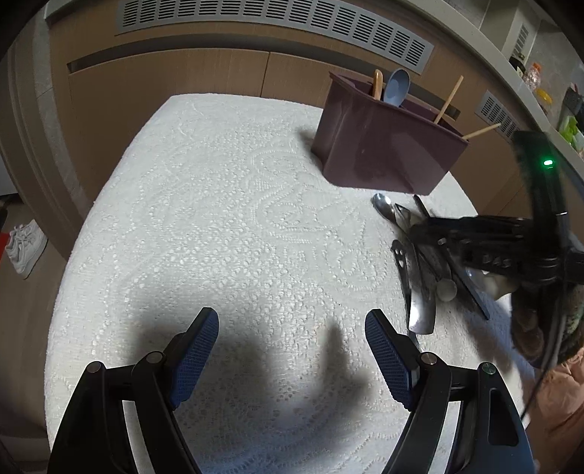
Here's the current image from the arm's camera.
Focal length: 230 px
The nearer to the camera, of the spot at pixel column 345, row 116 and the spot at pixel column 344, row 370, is the spot at pixel column 344, row 370.
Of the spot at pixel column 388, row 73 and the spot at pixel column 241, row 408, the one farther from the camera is the spot at pixel column 388, row 73.
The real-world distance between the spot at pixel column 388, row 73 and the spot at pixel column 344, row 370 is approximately 484 mm.
